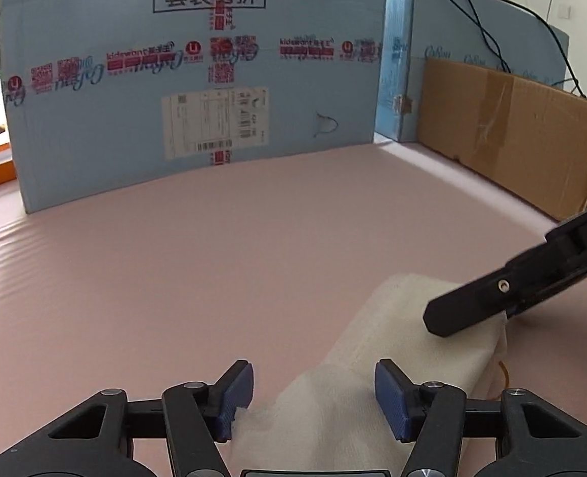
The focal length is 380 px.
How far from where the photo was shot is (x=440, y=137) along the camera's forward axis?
51.4 cm

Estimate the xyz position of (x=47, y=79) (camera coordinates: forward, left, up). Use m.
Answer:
(0.304, 0.253, 0.170)

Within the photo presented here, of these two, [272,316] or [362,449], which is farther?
[272,316]

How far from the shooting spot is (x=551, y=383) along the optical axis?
0.551 feet

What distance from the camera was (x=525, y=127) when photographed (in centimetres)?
36.1

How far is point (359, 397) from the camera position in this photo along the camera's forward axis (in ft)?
0.42

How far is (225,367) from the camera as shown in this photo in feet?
0.61

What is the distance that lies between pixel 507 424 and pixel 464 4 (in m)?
0.63

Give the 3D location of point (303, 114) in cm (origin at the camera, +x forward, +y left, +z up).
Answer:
(47.0, -1.1, 16.1)

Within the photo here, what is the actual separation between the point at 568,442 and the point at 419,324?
0.12m

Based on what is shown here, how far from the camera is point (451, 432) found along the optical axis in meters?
0.07

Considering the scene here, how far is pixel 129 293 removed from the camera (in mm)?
239

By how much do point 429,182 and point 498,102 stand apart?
0.455 ft

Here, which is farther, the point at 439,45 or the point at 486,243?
the point at 439,45

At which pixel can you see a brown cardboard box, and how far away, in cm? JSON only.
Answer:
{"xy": [509, 130], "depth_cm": 38.6}

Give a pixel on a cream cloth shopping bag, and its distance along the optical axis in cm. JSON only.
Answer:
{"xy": [397, 343], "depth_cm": 16.4}

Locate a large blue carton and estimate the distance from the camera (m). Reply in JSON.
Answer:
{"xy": [195, 79], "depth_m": 0.388}

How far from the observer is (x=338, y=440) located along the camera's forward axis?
0.378 ft

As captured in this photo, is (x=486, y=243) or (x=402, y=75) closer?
(x=486, y=243)

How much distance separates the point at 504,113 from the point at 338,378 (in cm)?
40.0
